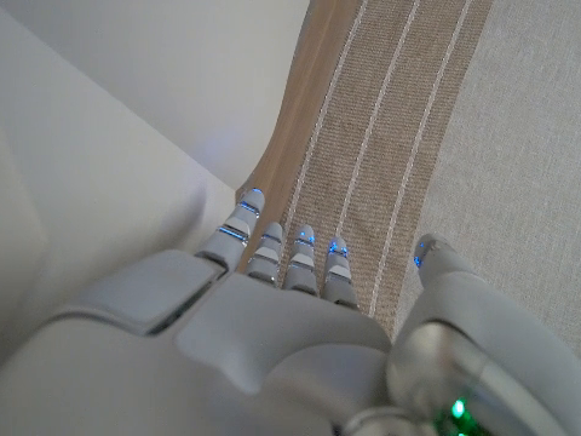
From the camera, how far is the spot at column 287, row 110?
37.2 cm.

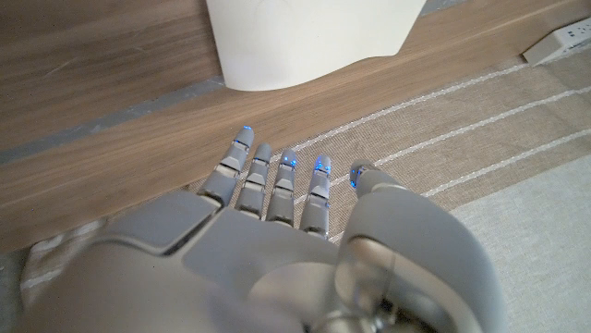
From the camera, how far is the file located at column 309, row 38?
22.2 cm.

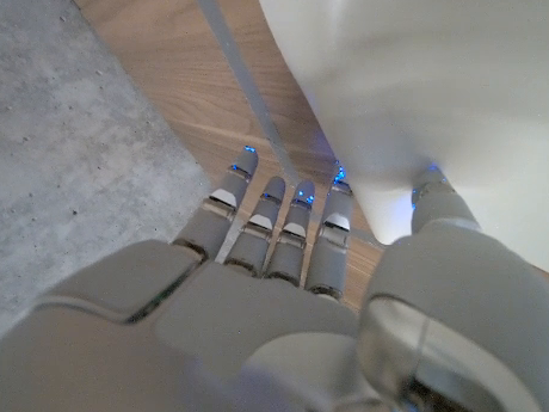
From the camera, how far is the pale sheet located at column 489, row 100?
8.7 cm.

